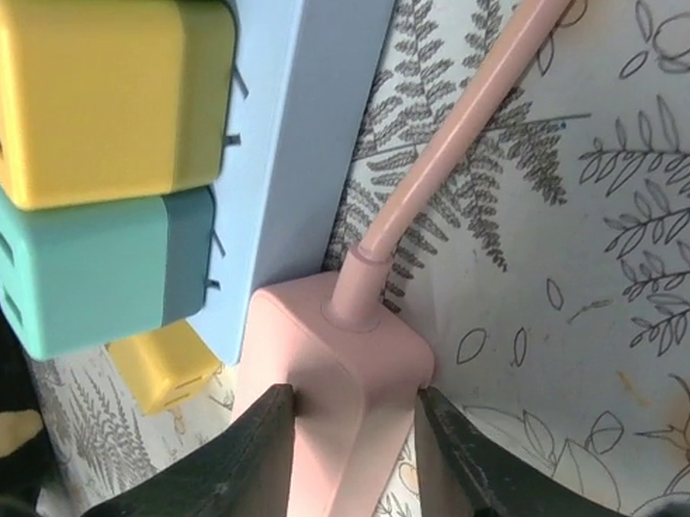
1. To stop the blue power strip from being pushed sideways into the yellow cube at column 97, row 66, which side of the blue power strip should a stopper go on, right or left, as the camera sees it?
Left
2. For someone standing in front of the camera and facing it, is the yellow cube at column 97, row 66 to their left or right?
Right
